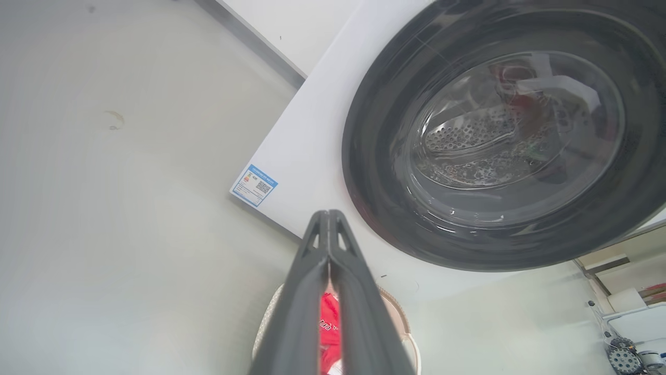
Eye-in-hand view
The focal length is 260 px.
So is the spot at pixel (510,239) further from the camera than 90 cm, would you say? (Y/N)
N
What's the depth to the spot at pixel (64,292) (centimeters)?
35.9 cm
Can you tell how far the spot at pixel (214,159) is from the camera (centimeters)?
66.7 cm
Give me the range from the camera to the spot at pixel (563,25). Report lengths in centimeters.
26.9 cm
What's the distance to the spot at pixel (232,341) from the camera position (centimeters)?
46.6 cm
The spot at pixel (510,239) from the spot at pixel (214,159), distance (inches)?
27.0 in
